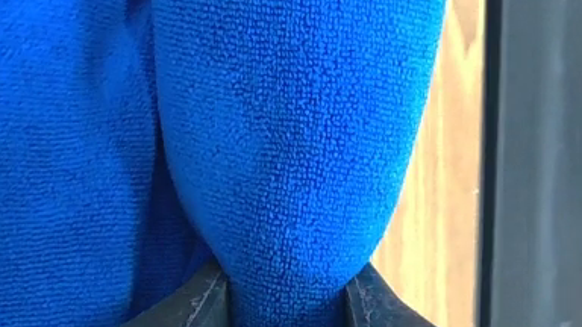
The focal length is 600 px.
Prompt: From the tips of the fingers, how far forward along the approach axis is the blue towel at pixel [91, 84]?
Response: 0.022 m in the pointing direction.

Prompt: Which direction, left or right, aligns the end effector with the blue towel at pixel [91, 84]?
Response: Left, as far as I can tell.

